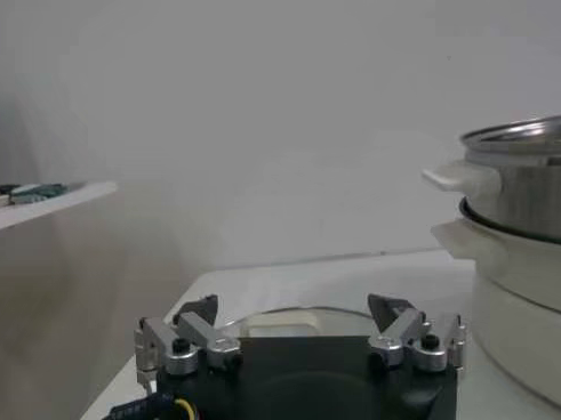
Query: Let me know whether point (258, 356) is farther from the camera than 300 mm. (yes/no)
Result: No
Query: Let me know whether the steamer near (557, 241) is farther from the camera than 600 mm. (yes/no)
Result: No
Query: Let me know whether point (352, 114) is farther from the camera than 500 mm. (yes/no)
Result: Yes
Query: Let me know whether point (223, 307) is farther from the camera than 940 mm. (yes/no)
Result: No
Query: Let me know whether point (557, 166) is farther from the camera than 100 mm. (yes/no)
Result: Yes
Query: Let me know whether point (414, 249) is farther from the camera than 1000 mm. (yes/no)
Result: No
